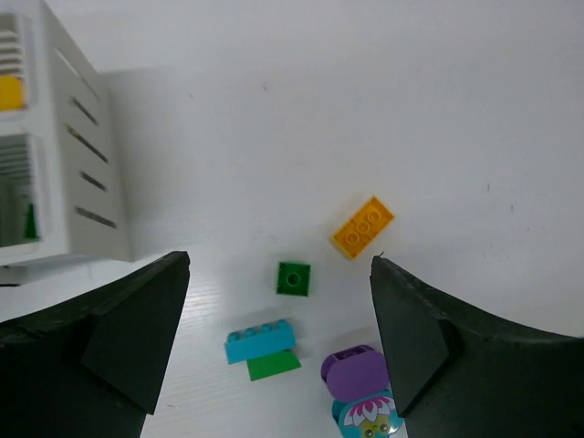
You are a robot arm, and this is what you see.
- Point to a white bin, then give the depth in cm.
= (87, 182), 27.7 centimeters
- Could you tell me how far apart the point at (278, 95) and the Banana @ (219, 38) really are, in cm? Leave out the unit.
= Banana not visible.
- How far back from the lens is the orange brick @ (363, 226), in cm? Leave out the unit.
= 36.6
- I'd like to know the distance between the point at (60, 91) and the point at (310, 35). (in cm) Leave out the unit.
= 27.5
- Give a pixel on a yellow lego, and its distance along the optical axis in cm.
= (9, 91), 28.8 centimeters
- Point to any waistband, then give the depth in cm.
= Not in frame.
